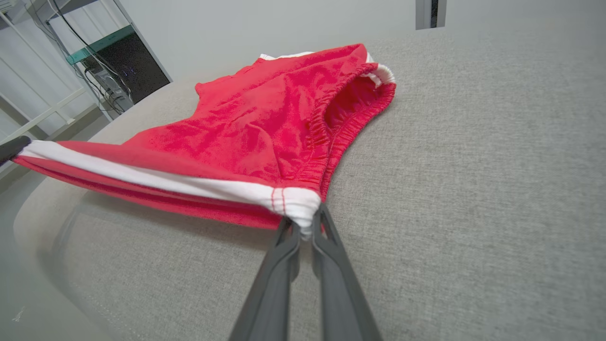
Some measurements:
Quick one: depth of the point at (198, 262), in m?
Roughly 0.162 metres.

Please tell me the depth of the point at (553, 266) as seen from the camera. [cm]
Approximately 9.4 centimetres.

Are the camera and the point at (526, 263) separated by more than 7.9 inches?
no

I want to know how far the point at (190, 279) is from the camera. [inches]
Maybe 6.2 inches.

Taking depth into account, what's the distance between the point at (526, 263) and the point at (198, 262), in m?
I'd say 0.185 metres.

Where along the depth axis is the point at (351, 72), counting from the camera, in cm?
Somewhere near 18.5 centimetres.

